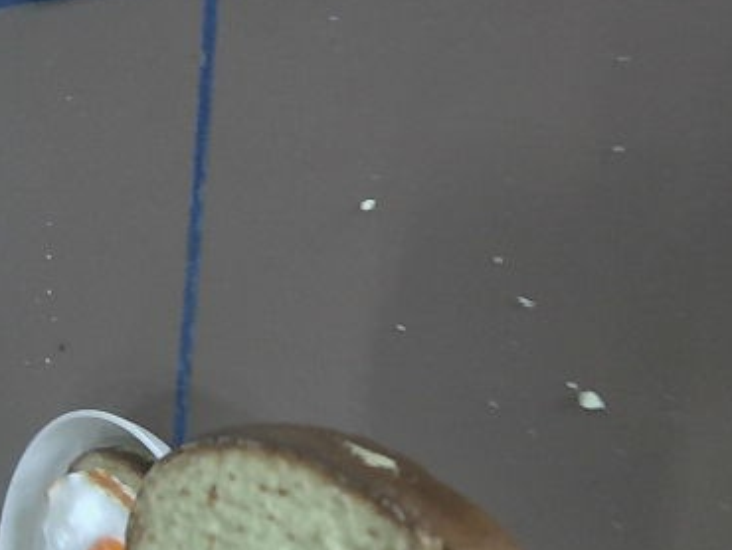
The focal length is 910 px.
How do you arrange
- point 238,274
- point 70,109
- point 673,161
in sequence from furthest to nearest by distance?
point 70,109, point 238,274, point 673,161

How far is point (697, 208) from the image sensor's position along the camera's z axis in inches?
10.36

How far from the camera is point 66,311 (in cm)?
50.2

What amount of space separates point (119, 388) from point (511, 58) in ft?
0.877

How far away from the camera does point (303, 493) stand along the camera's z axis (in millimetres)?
151

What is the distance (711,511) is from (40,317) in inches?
15.28

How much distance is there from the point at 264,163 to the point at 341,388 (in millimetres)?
104

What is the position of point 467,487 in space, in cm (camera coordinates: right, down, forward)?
(3.5, 7.4, 31.5)

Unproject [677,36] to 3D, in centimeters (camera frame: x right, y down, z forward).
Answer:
(9.1, -7.0, 26.9)

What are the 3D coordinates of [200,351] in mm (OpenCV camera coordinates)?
(-76, 35, 420)

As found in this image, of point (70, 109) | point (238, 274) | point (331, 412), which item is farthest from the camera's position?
point (70, 109)

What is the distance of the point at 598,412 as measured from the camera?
0.283 meters

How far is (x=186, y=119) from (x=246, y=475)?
0.299 meters

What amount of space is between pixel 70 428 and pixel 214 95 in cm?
17.4

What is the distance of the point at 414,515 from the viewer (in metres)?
0.141

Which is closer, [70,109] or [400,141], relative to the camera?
[400,141]

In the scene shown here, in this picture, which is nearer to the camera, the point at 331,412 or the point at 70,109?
the point at 331,412

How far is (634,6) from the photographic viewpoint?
0.279 meters

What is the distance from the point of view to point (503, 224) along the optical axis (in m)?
0.309

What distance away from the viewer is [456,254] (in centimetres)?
32.1

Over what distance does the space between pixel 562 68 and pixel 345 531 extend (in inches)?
7.72

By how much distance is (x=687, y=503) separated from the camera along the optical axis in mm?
263

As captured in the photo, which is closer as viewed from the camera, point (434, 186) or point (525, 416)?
point (525, 416)
